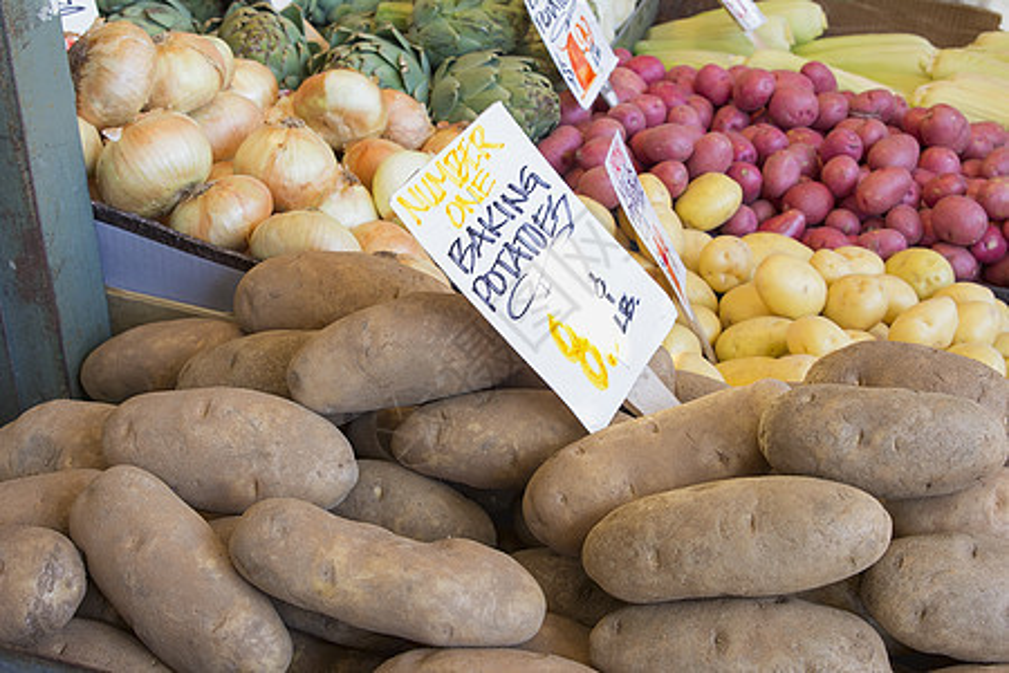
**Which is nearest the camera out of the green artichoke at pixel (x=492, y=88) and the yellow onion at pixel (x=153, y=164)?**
yellow onion

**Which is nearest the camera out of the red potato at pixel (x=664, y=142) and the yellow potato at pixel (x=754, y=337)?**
yellow potato

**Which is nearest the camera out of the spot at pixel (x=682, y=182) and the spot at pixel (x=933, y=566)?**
spot at pixel (x=933, y=566)

